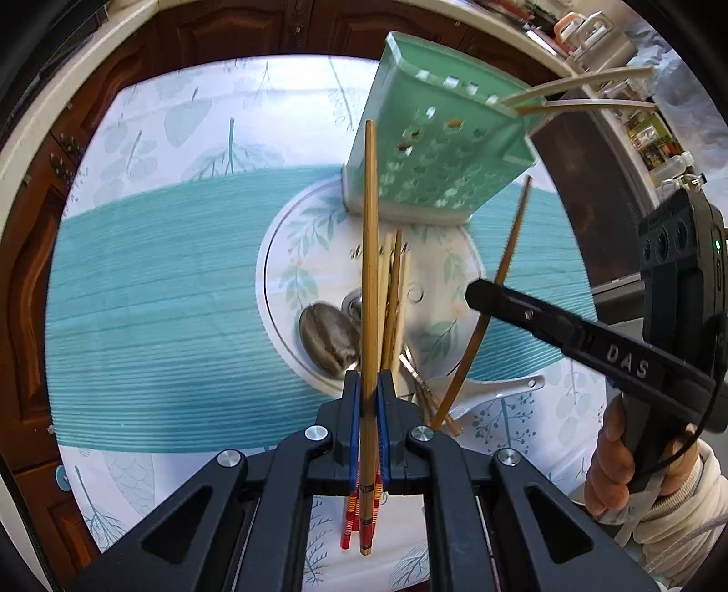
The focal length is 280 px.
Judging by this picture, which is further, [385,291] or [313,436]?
[385,291]

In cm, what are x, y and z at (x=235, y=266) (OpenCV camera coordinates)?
(-9.1, -3.1, 18.6)

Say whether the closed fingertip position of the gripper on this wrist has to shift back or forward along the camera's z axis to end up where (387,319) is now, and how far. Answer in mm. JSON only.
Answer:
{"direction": "forward", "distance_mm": 64}

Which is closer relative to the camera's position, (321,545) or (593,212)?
(321,545)

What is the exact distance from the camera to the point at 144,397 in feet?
0.490

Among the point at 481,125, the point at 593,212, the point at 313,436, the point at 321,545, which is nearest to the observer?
the point at 313,436

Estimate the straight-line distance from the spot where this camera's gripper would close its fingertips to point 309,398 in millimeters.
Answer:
67

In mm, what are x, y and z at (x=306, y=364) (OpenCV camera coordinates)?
(-38, 37, 185)

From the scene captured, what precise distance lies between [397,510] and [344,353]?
134 millimetres

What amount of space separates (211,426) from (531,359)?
279 millimetres

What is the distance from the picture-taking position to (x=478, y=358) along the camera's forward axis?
0.219 metres

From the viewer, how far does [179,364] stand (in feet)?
0.533

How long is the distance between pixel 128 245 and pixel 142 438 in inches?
5.93

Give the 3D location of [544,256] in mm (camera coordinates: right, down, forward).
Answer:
(208, -61, 269)

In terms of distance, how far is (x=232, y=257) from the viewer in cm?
18.7

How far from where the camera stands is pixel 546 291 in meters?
0.258

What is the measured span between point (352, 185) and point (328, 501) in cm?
23.4

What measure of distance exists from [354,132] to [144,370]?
27.8 centimetres

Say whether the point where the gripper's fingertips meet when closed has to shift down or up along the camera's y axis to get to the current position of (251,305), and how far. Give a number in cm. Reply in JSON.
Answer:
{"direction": "up", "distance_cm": 3.8}

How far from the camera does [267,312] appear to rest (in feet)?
0.609

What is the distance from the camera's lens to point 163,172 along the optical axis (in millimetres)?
183

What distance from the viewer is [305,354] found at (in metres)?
0.187

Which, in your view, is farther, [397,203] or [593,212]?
[593,212]

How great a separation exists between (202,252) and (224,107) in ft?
0.571

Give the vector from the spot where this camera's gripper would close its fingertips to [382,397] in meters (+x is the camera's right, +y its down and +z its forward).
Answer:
(0.008, -0.002, -0.028)

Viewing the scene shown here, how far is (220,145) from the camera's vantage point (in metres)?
0.201

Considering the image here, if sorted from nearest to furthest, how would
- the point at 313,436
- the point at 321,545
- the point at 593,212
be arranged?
the point at 313,436 → the point at 321,545 → the point at 593,212
